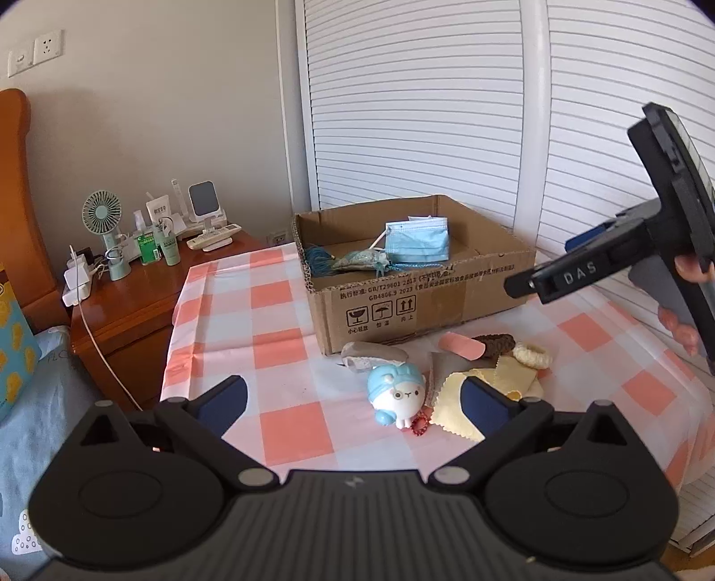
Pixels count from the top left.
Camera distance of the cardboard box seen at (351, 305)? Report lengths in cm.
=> 30.2 cm.
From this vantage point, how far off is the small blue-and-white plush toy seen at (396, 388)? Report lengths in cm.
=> 24.3 cm.
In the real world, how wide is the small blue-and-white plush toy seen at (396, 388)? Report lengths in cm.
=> 4.4 cm.
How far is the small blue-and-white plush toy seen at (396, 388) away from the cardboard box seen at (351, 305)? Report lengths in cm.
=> 9.1 cm.
